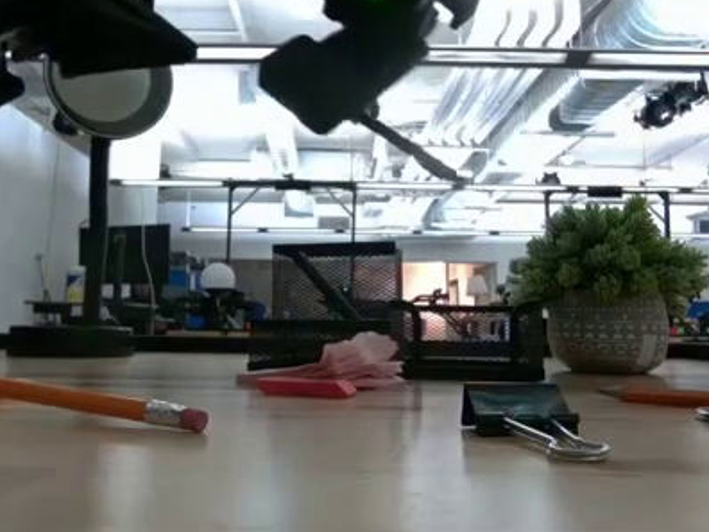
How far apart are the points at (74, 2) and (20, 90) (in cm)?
5.9
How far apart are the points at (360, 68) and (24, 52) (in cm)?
20.7
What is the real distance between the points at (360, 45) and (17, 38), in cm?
20.5
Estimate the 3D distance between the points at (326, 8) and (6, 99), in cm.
20.5
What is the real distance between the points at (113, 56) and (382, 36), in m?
0.170
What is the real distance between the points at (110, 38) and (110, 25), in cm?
0.8
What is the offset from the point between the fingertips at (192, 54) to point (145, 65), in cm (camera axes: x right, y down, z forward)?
-2.9, 0.7, 0.0
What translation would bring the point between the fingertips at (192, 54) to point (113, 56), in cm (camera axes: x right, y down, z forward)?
-4.8, 0.3, -0.4
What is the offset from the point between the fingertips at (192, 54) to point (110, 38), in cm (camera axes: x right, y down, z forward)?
-4.9, -0.7, -0.8
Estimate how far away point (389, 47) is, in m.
0.379
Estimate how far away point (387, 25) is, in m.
0.369
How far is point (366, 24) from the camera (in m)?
0.374
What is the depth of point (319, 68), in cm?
36.4
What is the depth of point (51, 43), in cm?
34.8
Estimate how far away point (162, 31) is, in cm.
35.9
